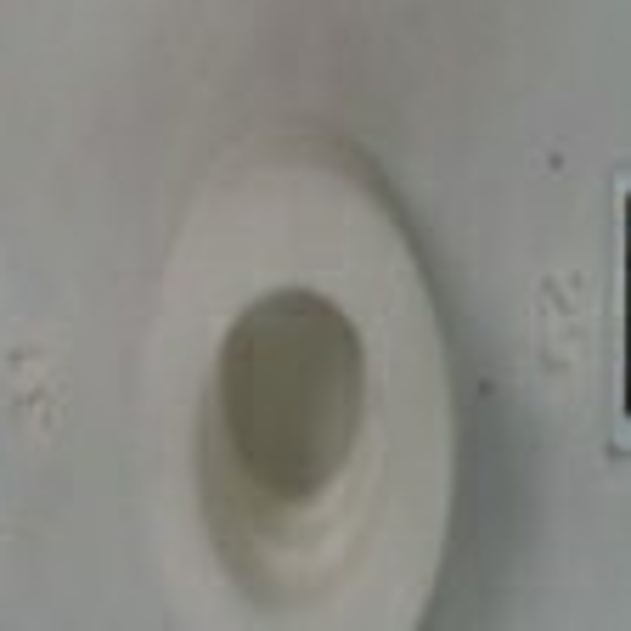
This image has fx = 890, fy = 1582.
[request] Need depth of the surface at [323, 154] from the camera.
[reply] The depth is 138 mm.
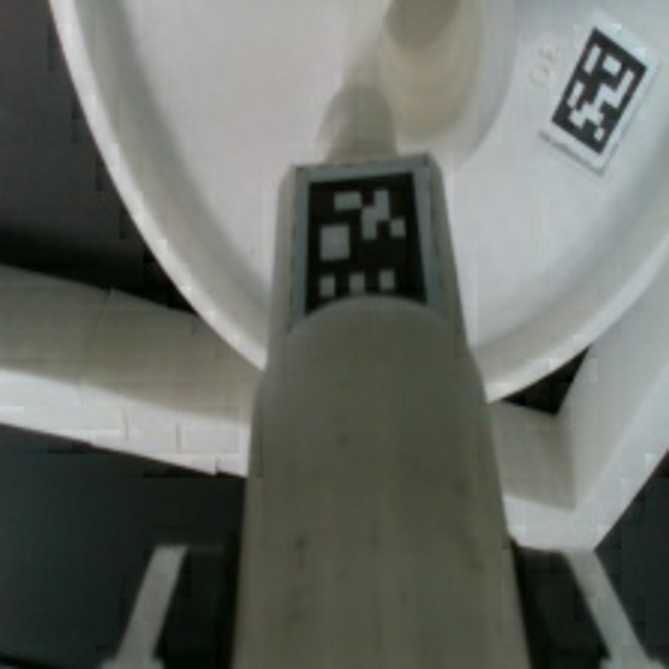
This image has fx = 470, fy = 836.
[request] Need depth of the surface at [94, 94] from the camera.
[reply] The depth is 148 mm.
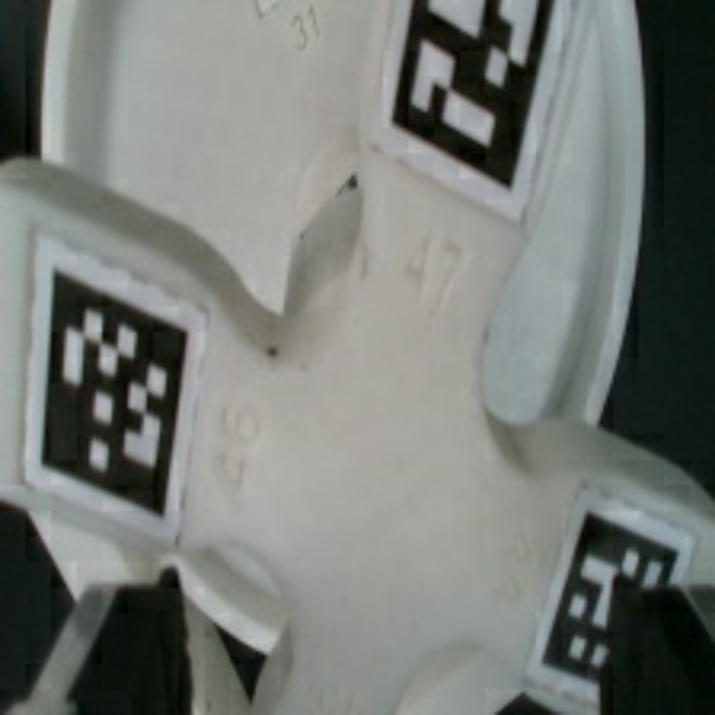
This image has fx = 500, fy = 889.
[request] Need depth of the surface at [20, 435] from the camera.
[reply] The depth is 80 mm.
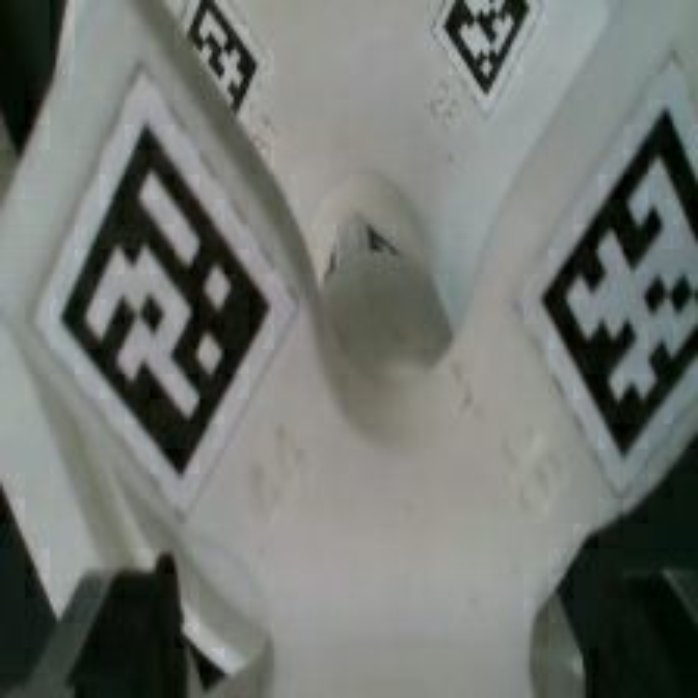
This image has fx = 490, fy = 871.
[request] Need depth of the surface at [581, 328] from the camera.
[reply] The depth is 68 mm.
